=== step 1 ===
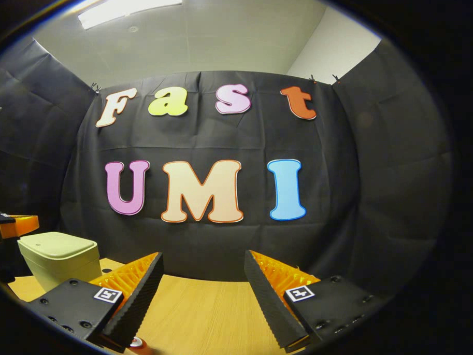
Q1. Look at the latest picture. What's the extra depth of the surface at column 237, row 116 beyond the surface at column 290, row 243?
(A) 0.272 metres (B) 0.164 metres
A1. B

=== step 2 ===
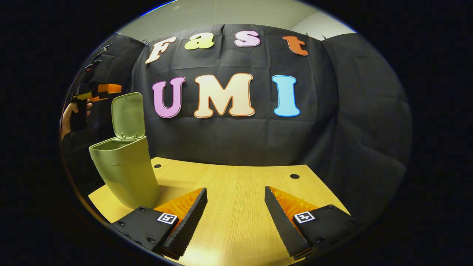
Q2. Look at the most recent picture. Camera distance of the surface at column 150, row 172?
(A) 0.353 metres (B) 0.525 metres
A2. A

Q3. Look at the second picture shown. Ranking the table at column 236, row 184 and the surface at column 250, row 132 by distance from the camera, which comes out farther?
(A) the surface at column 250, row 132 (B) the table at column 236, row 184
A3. A

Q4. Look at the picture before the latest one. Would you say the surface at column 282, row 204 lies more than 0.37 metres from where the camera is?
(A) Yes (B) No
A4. A

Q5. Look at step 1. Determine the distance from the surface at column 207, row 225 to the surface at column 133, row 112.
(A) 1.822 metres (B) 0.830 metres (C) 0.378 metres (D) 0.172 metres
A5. B

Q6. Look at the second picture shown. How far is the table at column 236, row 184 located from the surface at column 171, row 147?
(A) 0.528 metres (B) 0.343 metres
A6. A

